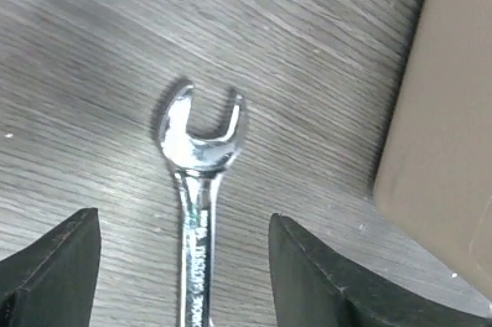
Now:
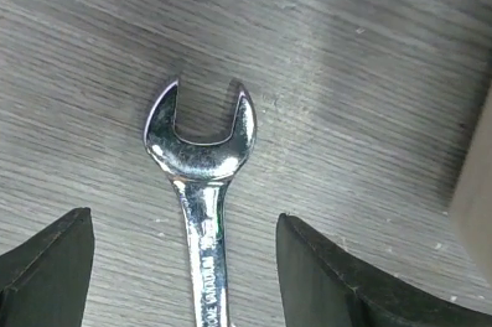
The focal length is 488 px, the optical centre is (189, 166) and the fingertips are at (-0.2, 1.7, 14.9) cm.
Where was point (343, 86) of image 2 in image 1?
[304, 93]
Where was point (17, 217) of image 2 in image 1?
[27, 219]
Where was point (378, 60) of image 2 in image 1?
[327, 74]
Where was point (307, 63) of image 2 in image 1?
[281, 74]
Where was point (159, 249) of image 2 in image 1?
[154, 245]
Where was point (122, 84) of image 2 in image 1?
[141, 87]
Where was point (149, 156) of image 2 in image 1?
[158, 154]
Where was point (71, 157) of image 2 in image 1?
[88, 156]
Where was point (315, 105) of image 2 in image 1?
[284, 109]
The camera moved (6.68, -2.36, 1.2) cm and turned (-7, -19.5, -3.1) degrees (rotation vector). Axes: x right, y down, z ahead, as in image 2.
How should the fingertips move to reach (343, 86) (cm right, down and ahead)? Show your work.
In image 1: (304, 93)
Lens distortion: small
Corrected for the turn = (304, 93) rotated by (7, 19.5, 3.1) degrees = (517, 26)
Parallax in x = 517 - 343 = 174 px
Pixels from centre = 517 - 189 = 328 px
Depth = (focal length × move right - pixels from centre × move ahead) / parallax = (488 × 6.68 - 328 × 1.2) / 174 = (3259.84 - 393.6) / 174 = 2866.24 / 174 = 16.5 cm
Right of the camera = (x - centre x) × depth / focal length = (343 - 189) × 16.5 / 488 = 5.2 cm
Down from the camera = (y - centre y) × depth / focal length = (86 - 166) × 16.5 / 488 = -2.7 cm
From the fingertips = (right, down, depth) - fingertips = (5.2, -2.7, 16.5) - (-0.2, 1.7, 14.9) = (5.4, -4.4, 1.6) cm
Between the fingers? no
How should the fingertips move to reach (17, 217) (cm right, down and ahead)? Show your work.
In image 1: (27, 219)
Lens distortion: small
Corrected for the turn = (27, 219) rotated by (7, 19.5, 3.1) degrees = (198, 154)
Parallax in x = 198 - 17 = 181 px
Pixels from centre = 198 - 189 = 9 px
Depth = (focal length × move right - pixels from centre × move ahead) / parallax = (488 × 6.68 - 9 × 1.2) / 181 = (3259.84 - 10.8) / 181 = 3249.04 / 181 = 18.0 cm
Right of the camera = (x - centre x) × depth / focal length = (17 - 189) × 18.0 / 488 = -6.3 cm
Down from the camera = (y - centre y) × depth / focal length = (217 - 166) × 18.0 / 488 = 1.9 cm
From the fingertips = (right, down, depth) - fingertips = (-6.3, 1.9, 18.0) - (-0.2, 1.7, 14.9) = (-6.1, 0.2, 3.1) cm
Between the fingers? no
